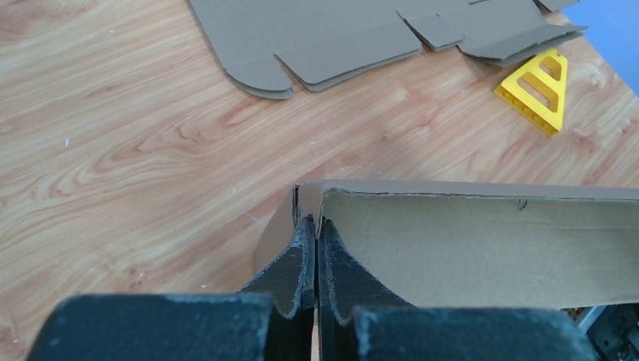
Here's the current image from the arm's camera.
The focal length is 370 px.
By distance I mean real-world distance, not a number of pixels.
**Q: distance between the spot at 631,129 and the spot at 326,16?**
Estimated: 461 millimetres.

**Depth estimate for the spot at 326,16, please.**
That's 438 millimetres.

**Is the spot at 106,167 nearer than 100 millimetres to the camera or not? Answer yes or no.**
No

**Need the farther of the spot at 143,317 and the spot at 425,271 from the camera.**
The spot at 425,271, by depth.

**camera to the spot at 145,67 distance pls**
It's roughly 365 millimetres from the lens.

